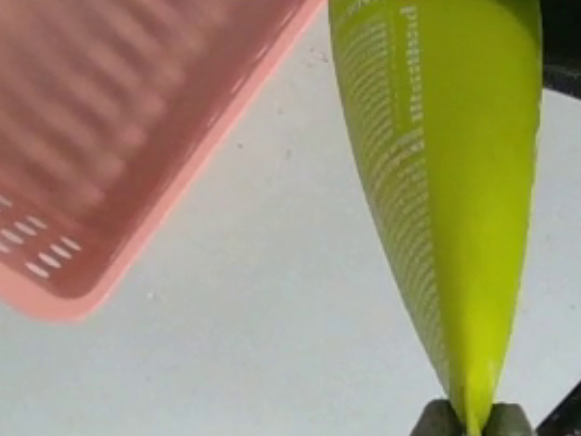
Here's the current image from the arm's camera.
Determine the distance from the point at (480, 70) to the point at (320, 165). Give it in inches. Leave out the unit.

10.4

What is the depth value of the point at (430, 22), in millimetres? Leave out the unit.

151

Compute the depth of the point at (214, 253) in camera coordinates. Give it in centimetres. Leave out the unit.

41.4

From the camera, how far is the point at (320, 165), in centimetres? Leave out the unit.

41.0

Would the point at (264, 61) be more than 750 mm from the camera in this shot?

no

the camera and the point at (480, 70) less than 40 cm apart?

yes

